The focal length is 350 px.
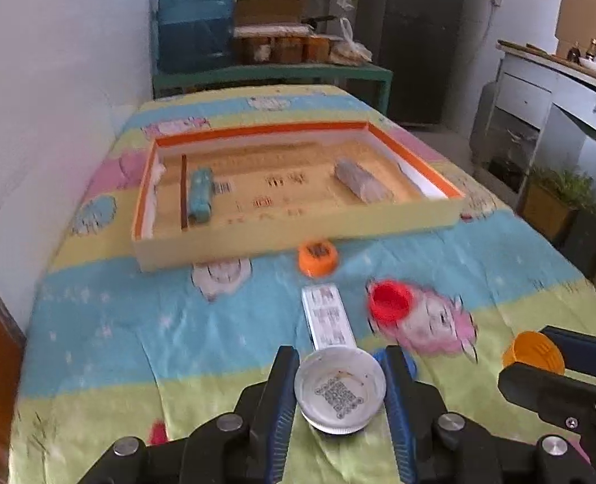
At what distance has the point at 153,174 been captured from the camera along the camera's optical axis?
1.209ft

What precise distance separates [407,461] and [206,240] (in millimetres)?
215

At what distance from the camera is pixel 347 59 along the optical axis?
1.090m

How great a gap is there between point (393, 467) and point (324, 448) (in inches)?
1.48

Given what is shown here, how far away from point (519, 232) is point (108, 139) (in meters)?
0.609

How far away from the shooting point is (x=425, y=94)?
2.114 metres

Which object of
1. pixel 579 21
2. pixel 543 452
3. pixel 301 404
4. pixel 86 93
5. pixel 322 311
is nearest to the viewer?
pixel 543 452

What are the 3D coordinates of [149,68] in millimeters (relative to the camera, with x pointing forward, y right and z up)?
(862, -449, 510)

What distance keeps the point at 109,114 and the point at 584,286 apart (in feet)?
2.320

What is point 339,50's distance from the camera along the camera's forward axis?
3.577 feet

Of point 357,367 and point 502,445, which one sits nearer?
point 502,445

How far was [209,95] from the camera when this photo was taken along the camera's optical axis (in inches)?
28.88

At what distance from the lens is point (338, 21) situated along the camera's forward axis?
1871mm

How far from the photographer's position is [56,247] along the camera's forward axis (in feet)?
0.930

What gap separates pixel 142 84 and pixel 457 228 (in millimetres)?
837

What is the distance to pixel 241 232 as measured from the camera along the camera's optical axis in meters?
0.259

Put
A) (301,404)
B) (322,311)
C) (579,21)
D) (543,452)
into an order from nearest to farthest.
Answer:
(543,452)
(301,404)
(322,311)
(579,21)

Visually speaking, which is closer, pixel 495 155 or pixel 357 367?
pixel 357 367

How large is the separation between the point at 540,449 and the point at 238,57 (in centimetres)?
123.5

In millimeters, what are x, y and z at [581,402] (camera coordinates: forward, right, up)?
(81, 98, -55)

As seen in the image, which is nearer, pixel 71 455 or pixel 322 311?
pixel 71 455

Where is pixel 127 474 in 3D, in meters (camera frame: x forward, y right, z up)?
(0.057, -0.040, -0.049)

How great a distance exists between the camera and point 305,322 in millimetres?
225
